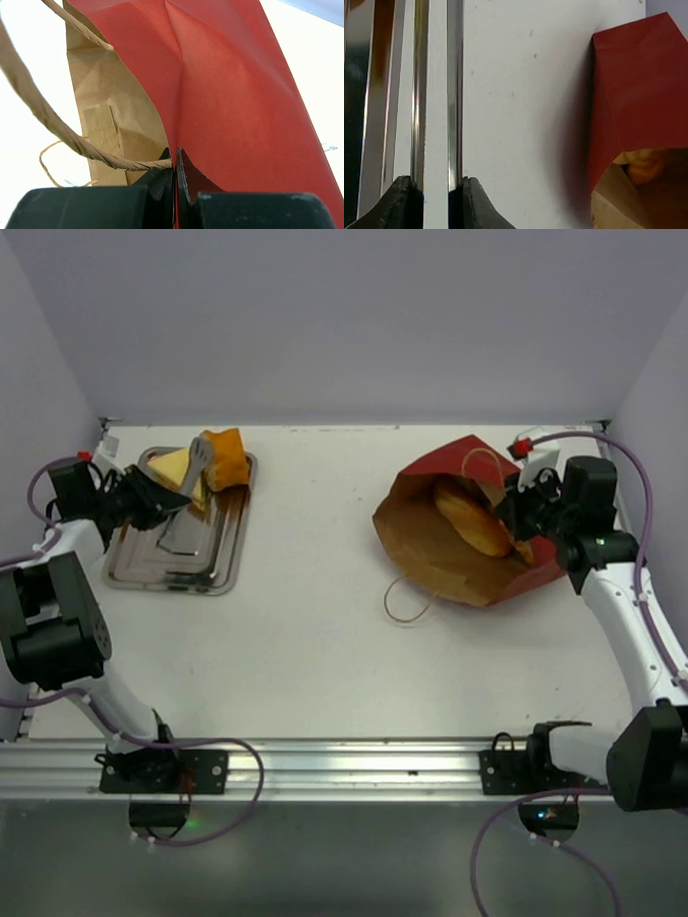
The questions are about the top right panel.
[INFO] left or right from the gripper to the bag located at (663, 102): Right.
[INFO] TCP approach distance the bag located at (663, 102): 23 centimeters.
